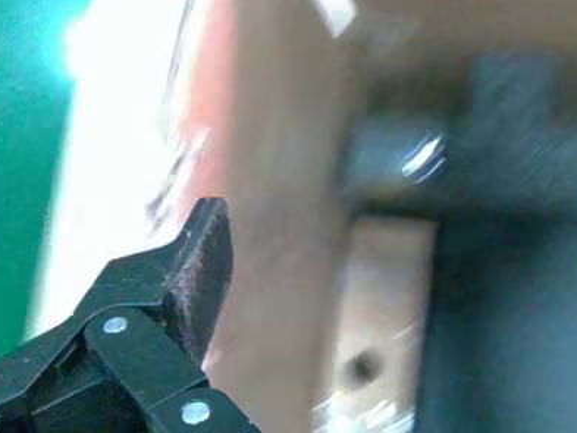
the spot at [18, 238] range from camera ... 19.4 inches
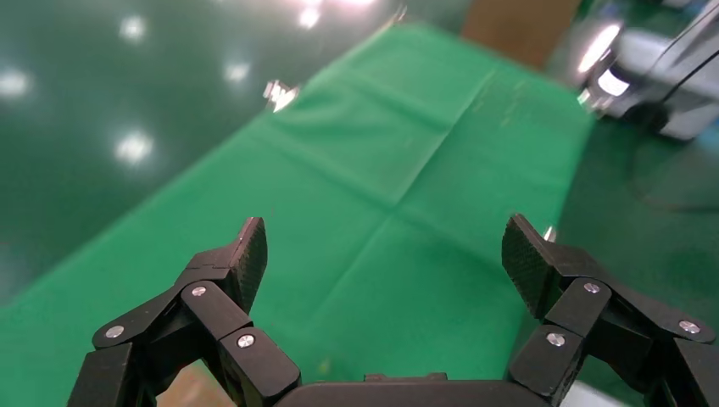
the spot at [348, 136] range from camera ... 30.4 inches
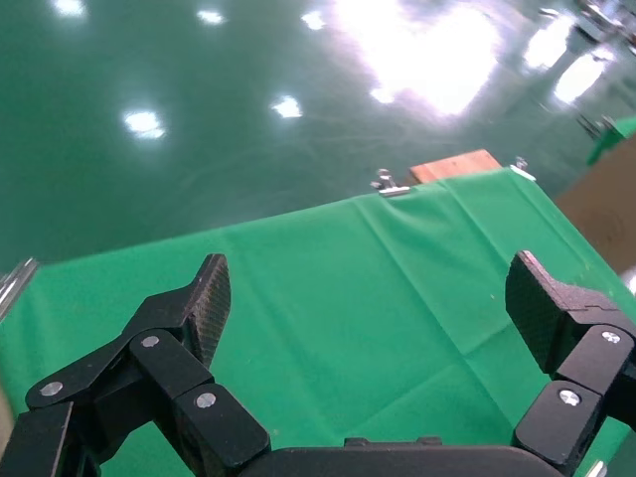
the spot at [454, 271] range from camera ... 32.3 inches
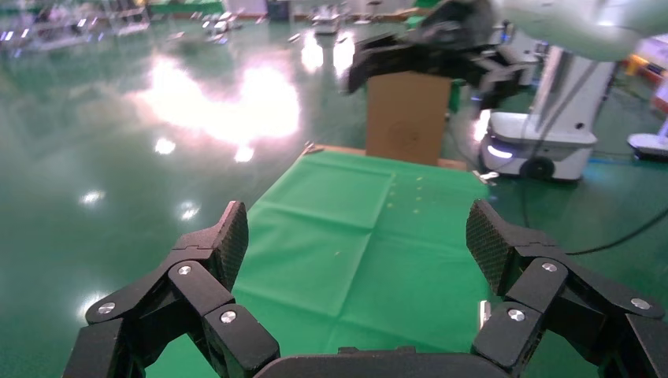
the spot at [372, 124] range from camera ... 77.5 inches
